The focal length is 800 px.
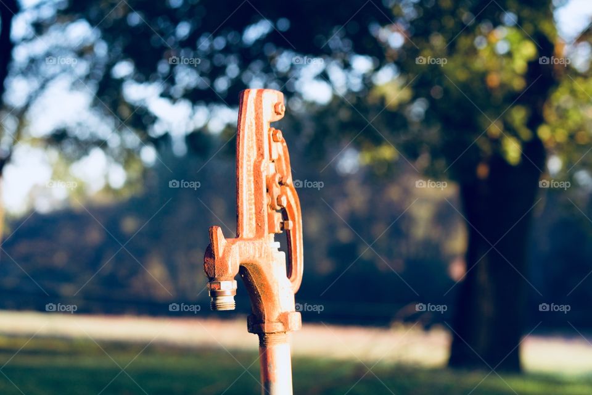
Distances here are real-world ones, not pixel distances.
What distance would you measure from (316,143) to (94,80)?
12.0 feet

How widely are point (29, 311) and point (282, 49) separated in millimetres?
22647

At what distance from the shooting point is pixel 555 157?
14.9 metres

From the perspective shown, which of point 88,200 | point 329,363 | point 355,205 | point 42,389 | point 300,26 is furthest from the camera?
point 88,200

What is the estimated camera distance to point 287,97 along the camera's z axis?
34.0ft

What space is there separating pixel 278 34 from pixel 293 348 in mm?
9859

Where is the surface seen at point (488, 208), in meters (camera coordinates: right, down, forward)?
(3.23, 0.18, 13.53)

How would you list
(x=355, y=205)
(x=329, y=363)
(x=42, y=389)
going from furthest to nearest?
1. (x=355, y=205)
2. (x=329, y=363)
3. (x=42, y=389)

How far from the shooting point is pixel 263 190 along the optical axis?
3662 millimetres

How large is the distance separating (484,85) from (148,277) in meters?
31.0

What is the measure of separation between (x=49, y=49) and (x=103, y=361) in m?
6.11

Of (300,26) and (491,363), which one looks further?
(491,363)

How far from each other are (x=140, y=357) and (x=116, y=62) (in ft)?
24.8

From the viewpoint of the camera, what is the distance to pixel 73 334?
22844 mm

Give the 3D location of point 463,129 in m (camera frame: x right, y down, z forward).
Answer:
(2.20, -0.89, 10.57)

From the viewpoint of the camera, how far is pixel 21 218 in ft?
144

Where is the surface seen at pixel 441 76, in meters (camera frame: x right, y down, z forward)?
(1.84, -1.54, 10.20)

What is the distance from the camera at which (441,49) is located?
1055 cm

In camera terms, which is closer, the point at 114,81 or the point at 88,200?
the point at 114,81

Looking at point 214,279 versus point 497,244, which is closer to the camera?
point 214,279

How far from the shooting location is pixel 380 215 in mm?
38656

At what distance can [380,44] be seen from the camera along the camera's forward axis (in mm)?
10344

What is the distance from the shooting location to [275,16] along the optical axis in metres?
9.90
